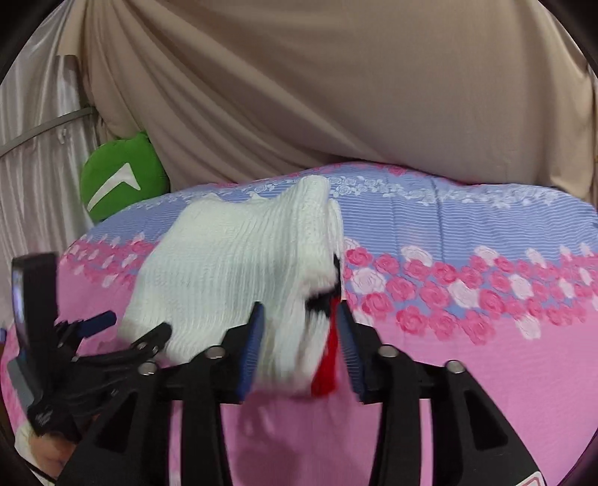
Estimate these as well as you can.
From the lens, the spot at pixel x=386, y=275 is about 26.6 centimetres away.
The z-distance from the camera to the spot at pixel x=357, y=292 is 25.3 centimetres.
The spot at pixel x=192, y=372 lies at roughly 6.7 centimetres from the camera.
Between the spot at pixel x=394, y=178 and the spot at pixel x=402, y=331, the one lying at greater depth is the spot at pixel x=394, y=178.
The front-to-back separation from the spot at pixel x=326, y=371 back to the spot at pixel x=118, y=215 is 41.0 centimetres.
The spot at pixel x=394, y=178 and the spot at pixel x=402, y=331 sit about 35.7 centimetres from each other.
